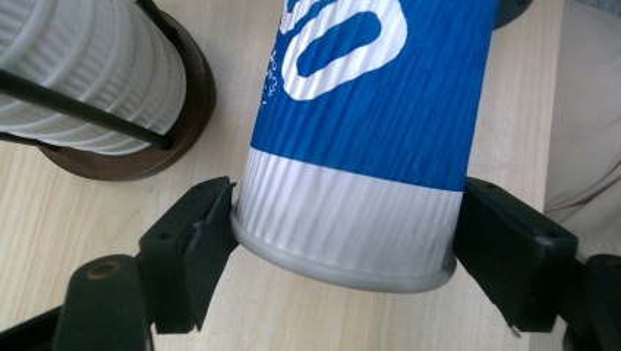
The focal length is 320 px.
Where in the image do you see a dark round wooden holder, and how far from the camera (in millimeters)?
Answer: 196,108, 183 mm
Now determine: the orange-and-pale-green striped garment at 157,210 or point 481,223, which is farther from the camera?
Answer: Orange-and-pale-green striped garment not visible
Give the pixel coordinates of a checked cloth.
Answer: Checked cloth not found
